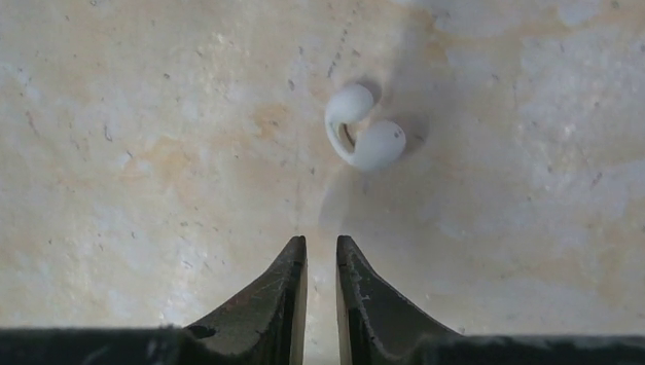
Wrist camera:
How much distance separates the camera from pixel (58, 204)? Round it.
21 centimeters.

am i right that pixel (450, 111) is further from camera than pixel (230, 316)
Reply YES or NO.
YES.

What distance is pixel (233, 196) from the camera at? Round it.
17 centimeters.

